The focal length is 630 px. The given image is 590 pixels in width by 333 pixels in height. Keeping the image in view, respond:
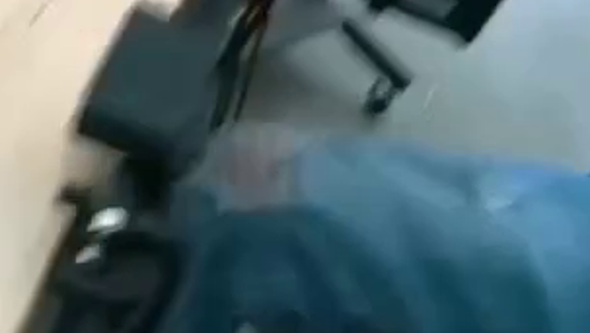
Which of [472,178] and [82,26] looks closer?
[82,26]

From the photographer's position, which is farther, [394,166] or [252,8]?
[394,166]

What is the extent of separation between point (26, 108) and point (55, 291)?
0.221 feet

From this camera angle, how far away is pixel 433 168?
471 millimetres

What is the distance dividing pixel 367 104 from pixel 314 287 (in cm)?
102.8

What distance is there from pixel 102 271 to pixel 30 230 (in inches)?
1.02

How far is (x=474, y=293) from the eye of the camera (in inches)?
16.76

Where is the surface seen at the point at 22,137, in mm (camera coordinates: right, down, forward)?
(-87, -9, 199)

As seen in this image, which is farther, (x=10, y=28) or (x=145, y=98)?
(x=10, y=28)

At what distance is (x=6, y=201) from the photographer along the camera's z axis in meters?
0.18

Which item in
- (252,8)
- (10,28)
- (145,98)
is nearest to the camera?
(145,98)

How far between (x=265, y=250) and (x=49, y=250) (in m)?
0.25

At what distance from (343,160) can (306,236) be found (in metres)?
0.07

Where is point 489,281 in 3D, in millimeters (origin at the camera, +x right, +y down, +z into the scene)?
(132, 78, 427)

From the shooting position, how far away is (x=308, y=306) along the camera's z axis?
0.42m

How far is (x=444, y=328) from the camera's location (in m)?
0.42

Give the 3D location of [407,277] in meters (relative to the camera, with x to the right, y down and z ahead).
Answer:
(0.076, 0.075, 0.425)

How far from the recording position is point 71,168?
0.20 metres

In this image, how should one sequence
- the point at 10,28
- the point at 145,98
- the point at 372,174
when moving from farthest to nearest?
1. the point at 372,174
2. the point at 10,28
3. the point at 145,98

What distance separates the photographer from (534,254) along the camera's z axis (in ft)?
1.43

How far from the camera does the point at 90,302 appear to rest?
0.562 ft

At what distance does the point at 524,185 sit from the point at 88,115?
1.303 feet

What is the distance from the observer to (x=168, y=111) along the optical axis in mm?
150
